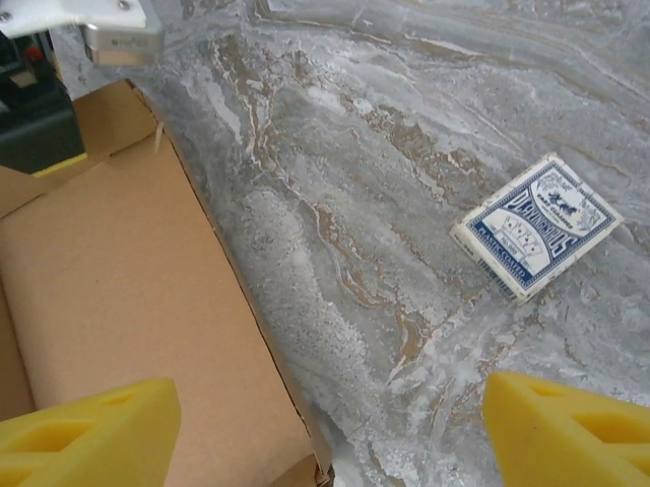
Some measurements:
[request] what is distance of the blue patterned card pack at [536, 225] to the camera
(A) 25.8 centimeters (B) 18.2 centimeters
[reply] (A)
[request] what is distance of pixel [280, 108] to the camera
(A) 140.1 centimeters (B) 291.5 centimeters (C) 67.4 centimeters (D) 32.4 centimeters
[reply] (D)
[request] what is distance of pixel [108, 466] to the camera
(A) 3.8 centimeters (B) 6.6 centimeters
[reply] (B)
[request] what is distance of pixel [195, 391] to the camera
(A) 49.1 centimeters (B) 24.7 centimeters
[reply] (B)
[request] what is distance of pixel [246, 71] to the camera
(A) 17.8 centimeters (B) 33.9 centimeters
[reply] (B)
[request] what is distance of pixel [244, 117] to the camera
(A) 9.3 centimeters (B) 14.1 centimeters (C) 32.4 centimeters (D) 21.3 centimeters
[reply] (C)
